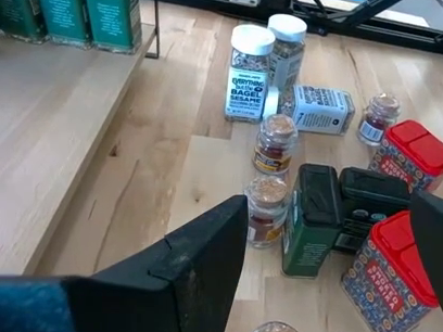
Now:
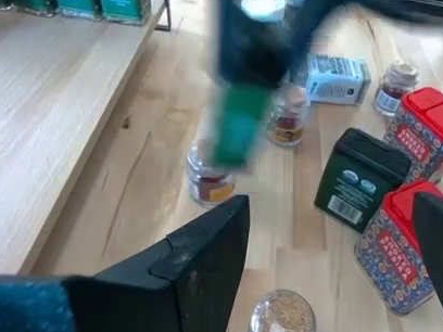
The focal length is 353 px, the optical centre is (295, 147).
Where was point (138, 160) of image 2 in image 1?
[126, 188]
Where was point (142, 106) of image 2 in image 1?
[130, 134]
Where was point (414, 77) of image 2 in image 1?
[395, 109]
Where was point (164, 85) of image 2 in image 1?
[152, 112]
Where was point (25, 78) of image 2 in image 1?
[13, 106]
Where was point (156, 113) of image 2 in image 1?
[145, 141]
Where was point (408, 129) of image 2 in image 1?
[392, 160]
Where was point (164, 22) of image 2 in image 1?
[153, 50]
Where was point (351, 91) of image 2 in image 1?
[336, 122]
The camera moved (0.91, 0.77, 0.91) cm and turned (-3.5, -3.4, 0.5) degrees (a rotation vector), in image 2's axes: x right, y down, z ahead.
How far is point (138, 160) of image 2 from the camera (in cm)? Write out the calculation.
Match in image 1: (126, 188)
Lens distortion: small
Corrected for the turn = (126, 188) rotated by (3.5, 3.4, -0.5) degrees = (152, 167)
Shift in x = 152 - 138 = 14 px
Pixels from centre = 152 - 295 = -143 px
Depth = (focal length * move right - pixels from centre * move ahead) / shift = (353 * 0.91 - (-143) * 0.91) / 14 = (321.23 - (-130.13)) / 14 = 451.36 / 14 = 32.2 cm
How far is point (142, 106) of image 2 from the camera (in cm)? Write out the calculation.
Match in image 1: (130, 134)
Lens distortion: small
Corrected for the turn = (130, 134) rotated by (3.5, 3.4, -0.5) degrees = (154, 114)
Shift in x = 154 - 142 = 12 px
Pixels from centre = 154 - 295 = -141 px
Depth = (focal length * move right - pixels from centre * move ahead) / shift = (353 * 0.91 - (-141) * 0.91) / 12 = (321.23 - (-128.31)) / 12 = 449.54 / 12 = 37.5 cm
